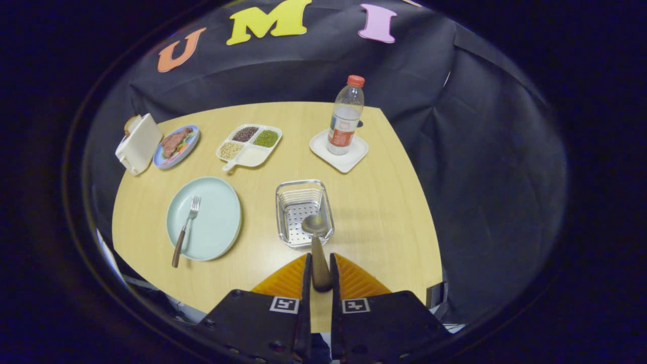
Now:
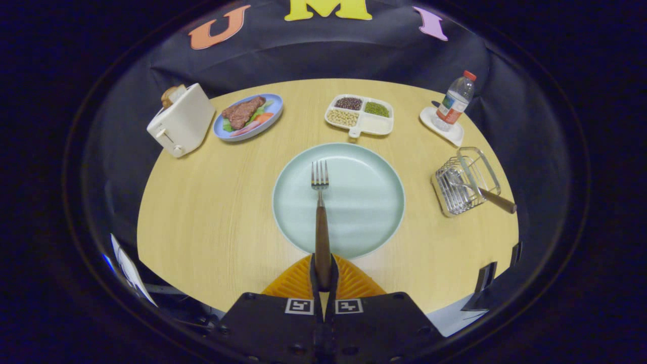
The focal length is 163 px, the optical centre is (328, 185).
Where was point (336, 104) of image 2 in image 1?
[234, 136]
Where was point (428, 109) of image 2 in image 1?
[326, 132]
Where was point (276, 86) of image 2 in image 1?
[208, 113]
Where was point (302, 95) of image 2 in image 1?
[219, 124]
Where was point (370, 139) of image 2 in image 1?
[245, 170]
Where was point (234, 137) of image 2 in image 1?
[163, 166]
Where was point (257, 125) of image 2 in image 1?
[176, 155]
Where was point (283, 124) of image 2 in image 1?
[194, 154]
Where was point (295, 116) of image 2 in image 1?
[204, 147]
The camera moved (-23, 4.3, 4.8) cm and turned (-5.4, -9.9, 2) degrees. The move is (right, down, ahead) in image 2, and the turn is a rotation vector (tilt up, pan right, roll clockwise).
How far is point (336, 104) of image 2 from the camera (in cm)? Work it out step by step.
Same point in image 1: (234, 136)
Lens distortion: too large to triangulate
Estimated depth ≈ 36.7 cm
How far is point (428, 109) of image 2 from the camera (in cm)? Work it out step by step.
Same point in image 1: (326, 132)
Lens distortion: too large to triangulate
Estimated depth ≈ 37.2 cm
